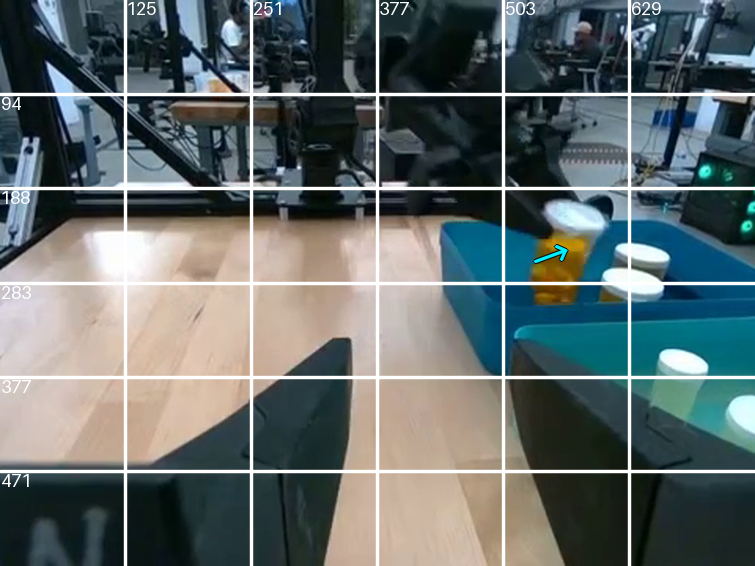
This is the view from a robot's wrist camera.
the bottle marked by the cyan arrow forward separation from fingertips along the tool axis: 29 centimetres.
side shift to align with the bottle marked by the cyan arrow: 13 centimetres to the right.
